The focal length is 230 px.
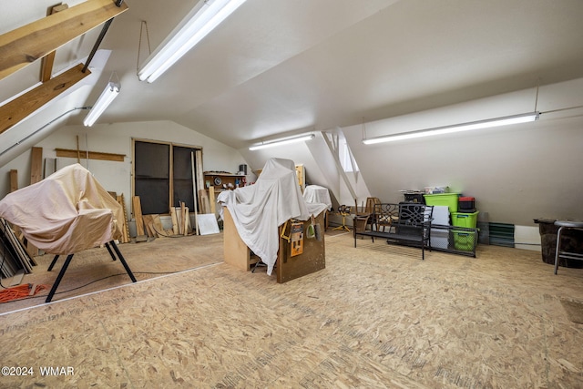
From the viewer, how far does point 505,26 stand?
2.44 m

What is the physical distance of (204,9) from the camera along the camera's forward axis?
1.59 meters

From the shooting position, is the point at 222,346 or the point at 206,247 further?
the point at 206,247

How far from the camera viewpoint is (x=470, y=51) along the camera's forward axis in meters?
2.81

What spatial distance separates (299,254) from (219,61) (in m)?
3.08

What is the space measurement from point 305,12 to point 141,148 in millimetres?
6107

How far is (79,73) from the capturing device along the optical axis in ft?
9.59

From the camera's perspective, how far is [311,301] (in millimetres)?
2646

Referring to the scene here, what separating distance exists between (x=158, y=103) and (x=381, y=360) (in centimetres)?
590

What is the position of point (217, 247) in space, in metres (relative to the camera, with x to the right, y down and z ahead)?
(-1.69, 1.20, 5.27)

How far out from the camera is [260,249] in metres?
3.32

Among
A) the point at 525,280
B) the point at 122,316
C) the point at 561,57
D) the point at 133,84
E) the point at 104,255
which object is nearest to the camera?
the point at 122,316

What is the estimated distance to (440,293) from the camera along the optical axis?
2.81 meters

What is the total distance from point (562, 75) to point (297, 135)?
14.8 ft

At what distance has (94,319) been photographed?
7.44ft

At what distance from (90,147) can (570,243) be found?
1006 centimetres

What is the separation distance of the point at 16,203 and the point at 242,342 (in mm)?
3032

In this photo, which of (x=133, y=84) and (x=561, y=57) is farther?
(x=133, y=84)

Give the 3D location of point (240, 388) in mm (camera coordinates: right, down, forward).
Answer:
(-327, 1231, 1471)

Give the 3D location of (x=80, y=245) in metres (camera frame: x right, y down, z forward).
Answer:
(-2.40, 0.58, 2.64)

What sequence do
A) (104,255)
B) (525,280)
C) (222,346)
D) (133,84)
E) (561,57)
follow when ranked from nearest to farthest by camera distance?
(222,346)
(561,57)
(525,280)
(133,84)
(104,255)

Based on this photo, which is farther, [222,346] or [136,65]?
[136,65]

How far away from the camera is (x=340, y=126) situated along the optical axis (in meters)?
5.49
